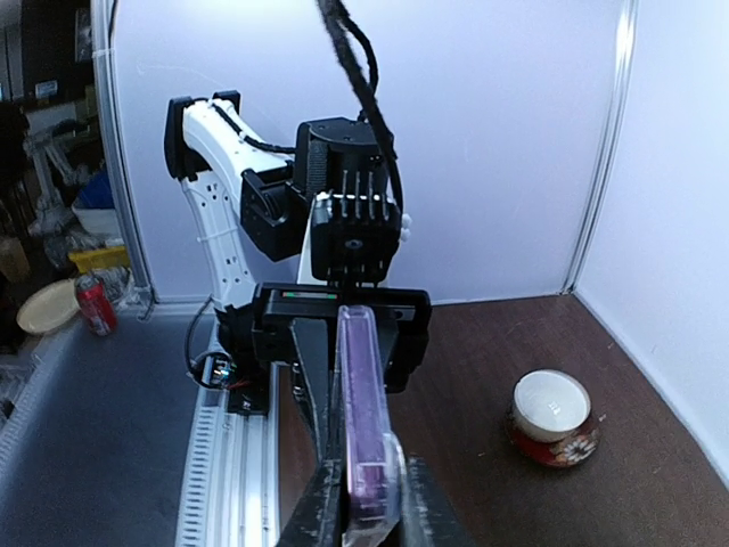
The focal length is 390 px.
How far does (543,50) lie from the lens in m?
0.62

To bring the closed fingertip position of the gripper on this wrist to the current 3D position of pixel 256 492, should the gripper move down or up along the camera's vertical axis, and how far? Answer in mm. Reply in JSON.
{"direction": "down", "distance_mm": 235}

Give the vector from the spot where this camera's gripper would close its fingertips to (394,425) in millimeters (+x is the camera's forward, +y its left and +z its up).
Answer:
(454, -35, -176)

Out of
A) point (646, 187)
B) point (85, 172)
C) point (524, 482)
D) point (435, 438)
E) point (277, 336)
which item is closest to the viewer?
point (277, 336)

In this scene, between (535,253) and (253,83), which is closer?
(253,83)

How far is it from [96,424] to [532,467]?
0.68 metres

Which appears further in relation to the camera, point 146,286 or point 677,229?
point 146,286

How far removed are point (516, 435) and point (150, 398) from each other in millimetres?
576

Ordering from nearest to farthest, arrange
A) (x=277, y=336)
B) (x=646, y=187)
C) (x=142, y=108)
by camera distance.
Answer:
(x=277, y=336) < (x=142, y=108) < (x=646, y=187)

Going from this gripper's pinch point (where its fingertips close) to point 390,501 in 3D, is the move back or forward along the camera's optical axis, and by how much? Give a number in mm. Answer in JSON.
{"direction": "back", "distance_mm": 20}

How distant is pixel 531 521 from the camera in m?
0.40

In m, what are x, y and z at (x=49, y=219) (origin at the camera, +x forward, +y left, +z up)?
(0.964, 1.060, 0.171)

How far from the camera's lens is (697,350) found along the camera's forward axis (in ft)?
1.72

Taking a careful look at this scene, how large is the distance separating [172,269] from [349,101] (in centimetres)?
48.4

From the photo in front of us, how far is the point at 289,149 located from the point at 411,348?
0.772 ft

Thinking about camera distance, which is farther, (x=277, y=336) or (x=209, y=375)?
(x=209, y=375)

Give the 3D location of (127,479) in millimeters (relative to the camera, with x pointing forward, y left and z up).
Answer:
(411, 339, -290)

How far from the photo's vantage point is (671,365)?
58.6 cm

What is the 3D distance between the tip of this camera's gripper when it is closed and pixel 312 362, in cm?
9.2

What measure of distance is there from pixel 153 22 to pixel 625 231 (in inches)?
40.21

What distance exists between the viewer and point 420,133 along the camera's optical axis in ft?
2.22

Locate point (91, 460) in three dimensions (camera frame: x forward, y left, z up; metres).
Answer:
(0.420, 0.412, -0.281)

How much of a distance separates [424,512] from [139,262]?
800 millimetres

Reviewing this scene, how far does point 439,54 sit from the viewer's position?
604mm

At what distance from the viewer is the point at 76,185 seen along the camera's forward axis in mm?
956

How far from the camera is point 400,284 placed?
2.713 feet

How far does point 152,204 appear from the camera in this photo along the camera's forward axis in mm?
655
